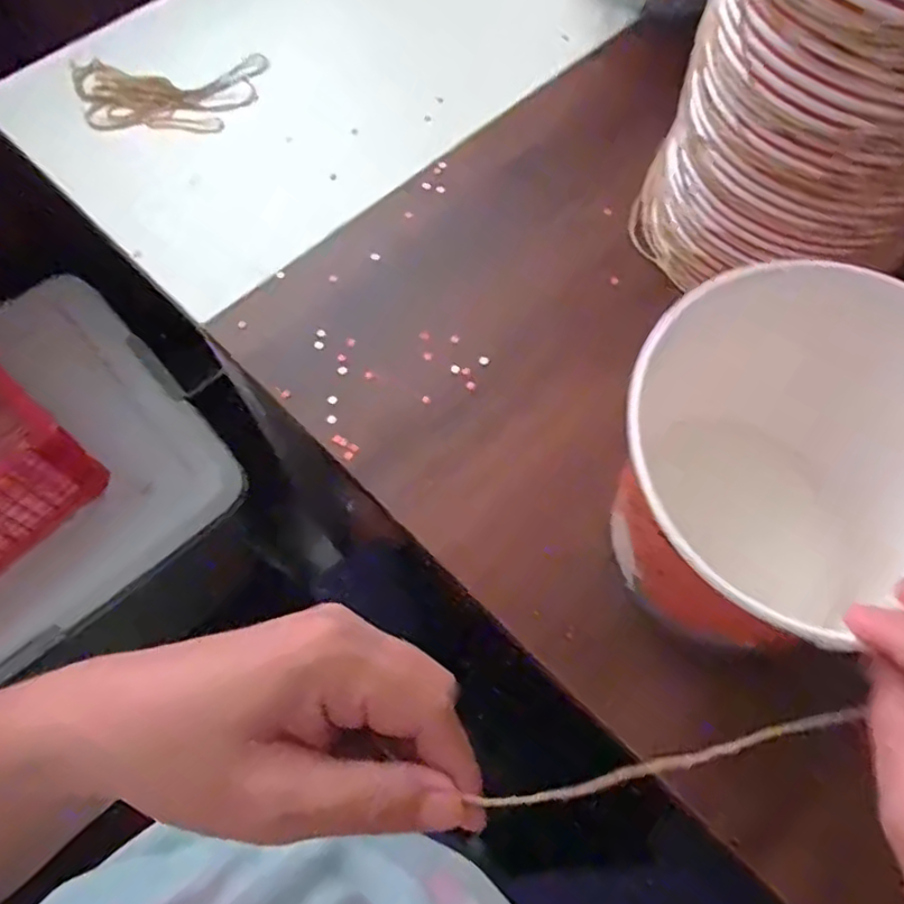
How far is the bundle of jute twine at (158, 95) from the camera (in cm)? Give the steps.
Opposite edges: (70, 74), (269, 68)
Physical size ≈ 14.7 cm
Apparent size = √((269 − 70)² + (74 − 68)²) = 199 px
Focal length ≈ 700 px
Depth = focal length × physical size / apparent size = 700 × 14.7 / 199 = 51.7 cm
